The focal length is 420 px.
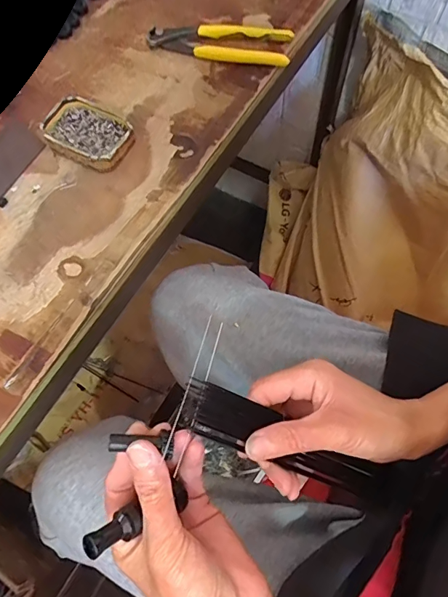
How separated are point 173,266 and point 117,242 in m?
0.83

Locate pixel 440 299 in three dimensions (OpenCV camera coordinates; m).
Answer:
(0.445, 0.002, 0.865)

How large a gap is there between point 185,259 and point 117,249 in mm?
828

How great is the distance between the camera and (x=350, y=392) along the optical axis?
0.29 meters

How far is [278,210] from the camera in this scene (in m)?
0.98

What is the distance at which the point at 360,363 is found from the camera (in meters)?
0.43

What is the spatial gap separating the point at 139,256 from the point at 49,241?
87mm

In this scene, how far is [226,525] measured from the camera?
281 millimetres

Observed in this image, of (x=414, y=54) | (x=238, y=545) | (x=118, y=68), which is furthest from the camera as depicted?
(x=414, y=54)

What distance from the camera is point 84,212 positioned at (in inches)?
16.23

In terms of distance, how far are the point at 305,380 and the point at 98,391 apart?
86.9cm

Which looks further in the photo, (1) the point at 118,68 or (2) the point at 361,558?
(1) the point at 118,68

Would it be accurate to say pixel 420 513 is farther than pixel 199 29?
No

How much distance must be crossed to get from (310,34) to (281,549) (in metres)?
0.56

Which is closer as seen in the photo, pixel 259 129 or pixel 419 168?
pixel 419 168

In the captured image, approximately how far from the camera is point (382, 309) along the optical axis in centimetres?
91.9

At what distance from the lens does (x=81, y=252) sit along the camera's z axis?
39.2 cm

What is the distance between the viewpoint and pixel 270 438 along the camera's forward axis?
10.68 inches

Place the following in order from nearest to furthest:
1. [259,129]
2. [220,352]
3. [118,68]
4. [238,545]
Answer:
[238,545]
[220,352]
[118,68]
[259,129]

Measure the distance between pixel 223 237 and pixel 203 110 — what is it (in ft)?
2.40

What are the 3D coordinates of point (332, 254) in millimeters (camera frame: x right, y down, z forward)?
(223, -91, 866)

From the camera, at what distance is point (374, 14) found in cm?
61.2

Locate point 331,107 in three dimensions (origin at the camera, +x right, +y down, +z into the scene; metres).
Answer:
(0.208, -0.369, 0.813)
